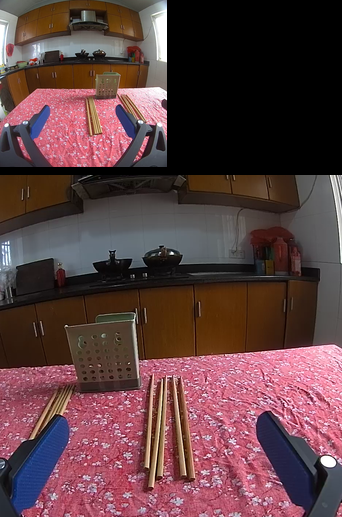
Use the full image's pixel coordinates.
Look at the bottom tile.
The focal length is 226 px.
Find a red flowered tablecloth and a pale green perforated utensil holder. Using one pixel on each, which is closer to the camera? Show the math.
Red flowered tablecloth: pixel (291, 398), depth ≈ 36.6 cm
Pale green perforated utensil holder: pixel (106, 359), depth ≈ 41.8 cm
Depths: 36.6 < 41.8
Answer: red flowered tablecloth
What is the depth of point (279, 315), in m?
1.647
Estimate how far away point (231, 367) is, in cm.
51.3
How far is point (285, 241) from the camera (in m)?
1.658
